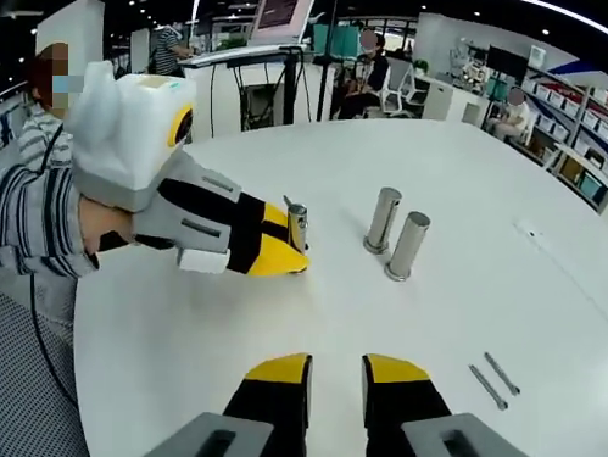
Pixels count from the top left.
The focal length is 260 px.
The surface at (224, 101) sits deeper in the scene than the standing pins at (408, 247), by 145.8 cm.
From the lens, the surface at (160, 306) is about 18.6 cm away.
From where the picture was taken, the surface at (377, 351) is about 16.8 cm away.
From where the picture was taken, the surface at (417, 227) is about 18.6 cm away.
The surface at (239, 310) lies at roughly 19.1 cm from the camera.
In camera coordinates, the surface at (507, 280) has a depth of 22.0 cm.
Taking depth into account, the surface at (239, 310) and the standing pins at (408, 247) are 14.6 cm apart.
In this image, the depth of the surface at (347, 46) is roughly 137.5 cm.
